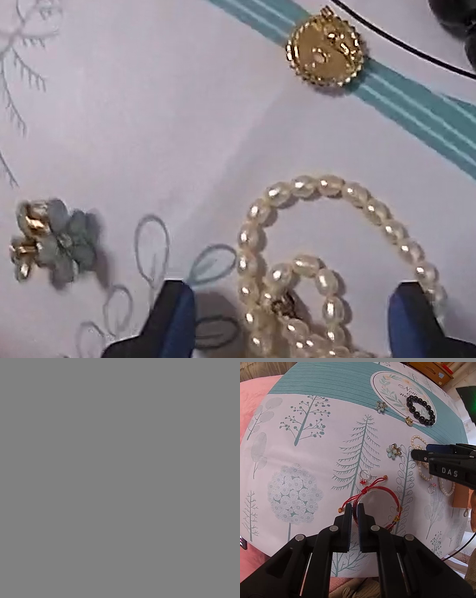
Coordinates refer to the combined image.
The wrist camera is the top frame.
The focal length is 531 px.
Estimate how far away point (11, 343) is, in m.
0.13
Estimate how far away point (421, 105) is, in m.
0.13
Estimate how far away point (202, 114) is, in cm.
13.4
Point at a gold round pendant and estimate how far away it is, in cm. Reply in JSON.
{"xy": [324, 51], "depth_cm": 12.9}
